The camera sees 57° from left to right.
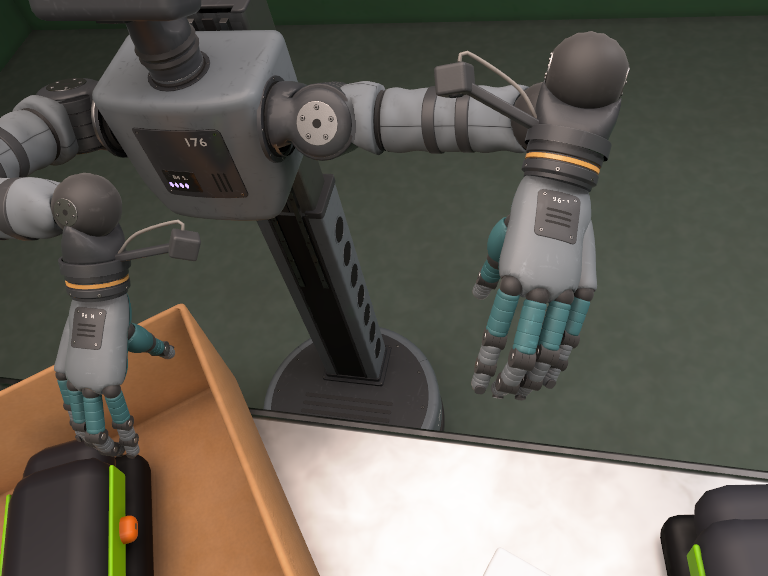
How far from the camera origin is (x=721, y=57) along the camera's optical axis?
2.547 meters

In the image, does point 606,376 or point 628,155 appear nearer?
point 606,376

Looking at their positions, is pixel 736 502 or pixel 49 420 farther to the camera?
pixel 49 420

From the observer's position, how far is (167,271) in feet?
7.790

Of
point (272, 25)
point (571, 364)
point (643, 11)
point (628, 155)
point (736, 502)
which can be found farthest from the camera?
point (643, 11)

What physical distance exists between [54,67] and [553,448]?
3050mm

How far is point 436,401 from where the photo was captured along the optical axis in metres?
1.698

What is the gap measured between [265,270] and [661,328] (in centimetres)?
122.5

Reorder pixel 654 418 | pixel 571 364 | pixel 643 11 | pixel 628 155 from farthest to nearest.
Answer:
pixel 643 11
pixel 628 155
pixel 571 364
pixel 654 418

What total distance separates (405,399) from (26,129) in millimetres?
1078

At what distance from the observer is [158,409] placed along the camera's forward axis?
3.666 ft

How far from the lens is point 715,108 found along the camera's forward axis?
7.893 feet

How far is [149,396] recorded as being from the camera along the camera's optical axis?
1084 millimetres

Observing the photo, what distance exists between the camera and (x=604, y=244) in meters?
2.151

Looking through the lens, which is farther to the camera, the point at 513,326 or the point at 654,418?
the point at 513,326

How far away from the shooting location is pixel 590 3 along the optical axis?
2741 millimetres

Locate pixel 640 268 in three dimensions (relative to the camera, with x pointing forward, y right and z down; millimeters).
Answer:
(2080, 759, -58)

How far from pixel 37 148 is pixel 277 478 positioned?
0.553 m

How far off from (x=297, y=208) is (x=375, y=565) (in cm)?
60.1

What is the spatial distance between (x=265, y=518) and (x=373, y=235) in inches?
62.95

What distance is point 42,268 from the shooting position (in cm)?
247.7

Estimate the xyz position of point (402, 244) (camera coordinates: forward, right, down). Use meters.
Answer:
(2.279, 0.060, -0.141)

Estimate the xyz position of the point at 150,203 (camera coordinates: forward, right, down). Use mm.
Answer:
(2582, -858, -310)
